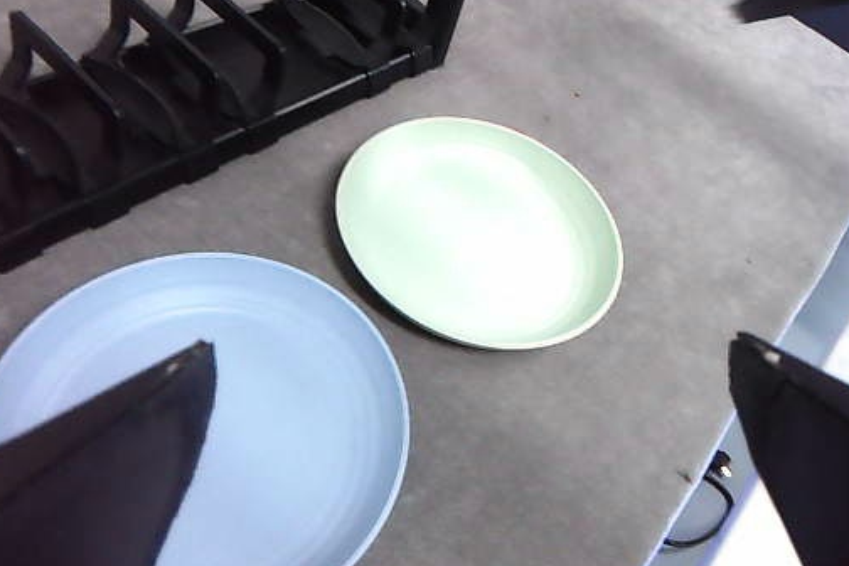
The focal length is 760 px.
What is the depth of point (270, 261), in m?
0.438
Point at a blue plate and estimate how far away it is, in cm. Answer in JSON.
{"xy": [295, 485], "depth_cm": 38.2}
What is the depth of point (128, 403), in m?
0.105
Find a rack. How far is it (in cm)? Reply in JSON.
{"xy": [189, 110], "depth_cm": 51.0}
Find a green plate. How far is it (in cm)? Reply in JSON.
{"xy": [470, 224], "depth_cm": 53.8}
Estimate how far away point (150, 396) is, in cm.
10.8
